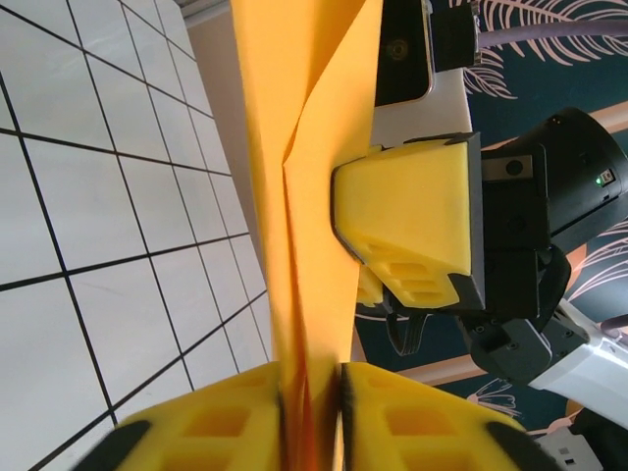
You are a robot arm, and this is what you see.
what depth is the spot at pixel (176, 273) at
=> 40.0cm, roughly.
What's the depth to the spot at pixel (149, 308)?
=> 34.1cm, roughly.
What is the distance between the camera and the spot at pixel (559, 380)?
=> That's 27.3cm.
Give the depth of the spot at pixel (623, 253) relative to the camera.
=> About 59.3cm from the camera.
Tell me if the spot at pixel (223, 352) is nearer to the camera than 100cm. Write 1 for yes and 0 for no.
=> 1
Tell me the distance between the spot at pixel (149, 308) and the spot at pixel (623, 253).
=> The distance is about 67.5cm.
